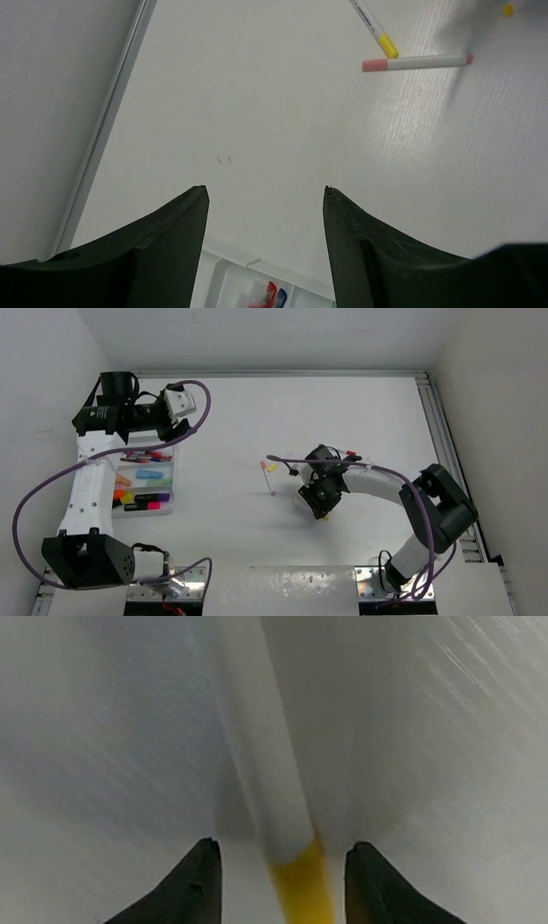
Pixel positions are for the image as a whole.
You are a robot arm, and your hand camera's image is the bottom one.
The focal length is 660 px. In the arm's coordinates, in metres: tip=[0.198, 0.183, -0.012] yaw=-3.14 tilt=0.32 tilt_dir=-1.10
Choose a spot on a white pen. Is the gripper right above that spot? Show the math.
White pen: pixel (233, 635)
Going straight down, the gripper lands at: (283, 852)
Error right in the image ≈ -0.009 m
Error up in the image ≈ 0.051 m
Image right, in the arm's axes = (cos(yaw), sin(yaw)) = (cos(-3.14), sin(-3.14)) = (-1.000, -0.002)
Image up, in the arm's axes = (-sin(yaw), cos(yaw)) = (0.002, -1.000)
Move = error right × image right + error up × image up = -0.009 × (-1.000, -0.002) + 0.051 × (0.002, -1.000) = (0.009, -0.051) m
New position = tip + move = (0.198, 0.183) + (0.009, -0.051) = (0.207, 0.132) m
Distance to move = √(0.009² + (-0.051)²) = 0.052 m
Lined up (within 0.02 m)? 0.052 ≥ 0.02, so no
